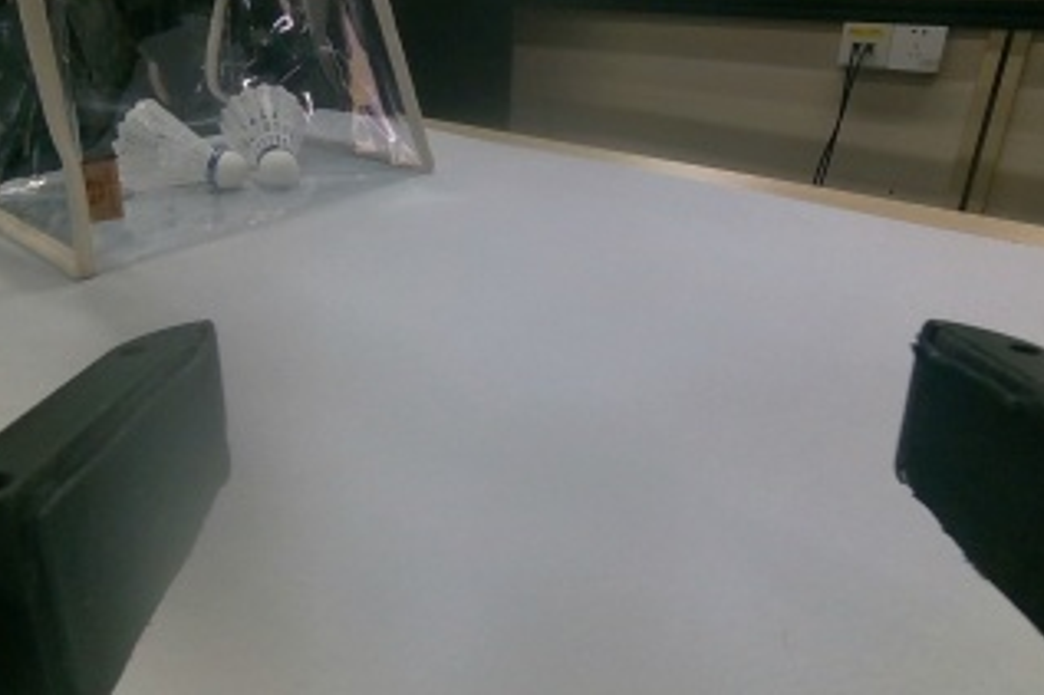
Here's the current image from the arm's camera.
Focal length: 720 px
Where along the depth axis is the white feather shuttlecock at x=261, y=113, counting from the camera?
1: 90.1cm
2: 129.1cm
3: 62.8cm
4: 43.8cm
4
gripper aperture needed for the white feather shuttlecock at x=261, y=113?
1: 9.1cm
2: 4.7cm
2
